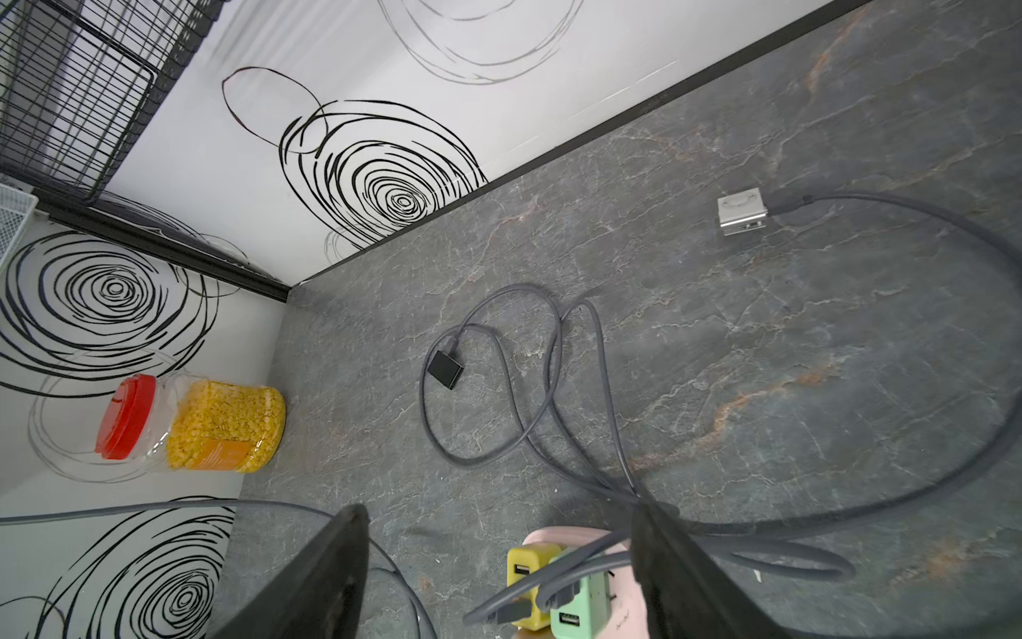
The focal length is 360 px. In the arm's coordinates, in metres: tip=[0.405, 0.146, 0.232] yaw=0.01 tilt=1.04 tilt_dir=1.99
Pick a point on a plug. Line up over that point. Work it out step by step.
Plug: pixel (530, 557)
Going straight down, the gripper lands at: (671, 512)
Gap right in the image ≈ -0.076 m
Gap up in the image ≈ -0.025 m
Image right, in the arm's axes = (cos(yaw), sin(yaw)) = (cos(0.01), sin(0.01)) = (1.000, 0.010)
Image up, in the arm's axes = (-sin(yaw), cos(yaw)) = (-0.010, 1.000)
Move = gap right × image right + gap up × image up = -0.076 × (1.000, 0.010) + (-0.025) × (-0.010, 1.000) = (-0.076, -0.026) m
New position = tip + move = (0.405, 0.146) + (-0.076, -0.026) = (0.329, 0.120) m
Distance to move = √((-0.076)² + (-0.026)²) = 0.080 m
Already lined up (within 0.02 m)? 0.080 ≥ 0.02, so no
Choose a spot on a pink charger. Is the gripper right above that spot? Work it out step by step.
Pink charger: pixel (623, 593)
Going straight down, the gripper lands at: (671, 512)
Gap right in the image ≈ -0.034 m
Gap up in the image ≈ -0.046 m
Image right, in the arm's axes = (cos(yaw), sin(yaw)) = (cos(0.01), sin(0.01)) = (1.000, 0.010)
Image up, in the arm's axes = (-sin(yaw), cos(yaw)) = (-0.010, 1.000)
Move = gap right × image right + gap up × image up = -0.034 × (1.000, 0.010) + (-0.046) × (-0.010, 1.000) = (-0.034, -0.046) m
New position = tip + move = (0.405, 0.146) + (-0.034, -0.046) = (0.371, 0.100) m
Distance to move = √((-0.034)² + (-0.046)²) = 0.057 m
Lined up (within 0.02 m)? 0.057 ≥ 0.02, so no
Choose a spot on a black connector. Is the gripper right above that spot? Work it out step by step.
Black connector: pixel (445, 369)
Going straight down, the gripper lands at: (671, 512)
Gap right in the image ≈ -0.219 m
Gap up in the image ≈ 0.135 m
Image right, in the arm's axes = (cos(yaw), sin(yaw)) = (cos(0.01), sin(0.01)) = (1.000, 0.010)
Image up, in the arm's axes = (-sin(yaw), cos(yaw)) = (-0.010, 1.000)
Move = gap right × image right + gap up × image up = -0.219 × (1.000, 0.010) + 0.135 × (-0.010, 1.000) = (-0.220, 0.133) m
New position = tip + move = (0.405, 0.146) + (-0.220, 0.133) = (0.185, 0.279) m
Distance to move = √((-0.220)² + 0.133²) = 0.257 m
Lined up (within 0.02 m)? 0.257 ≥ 0.02, so no
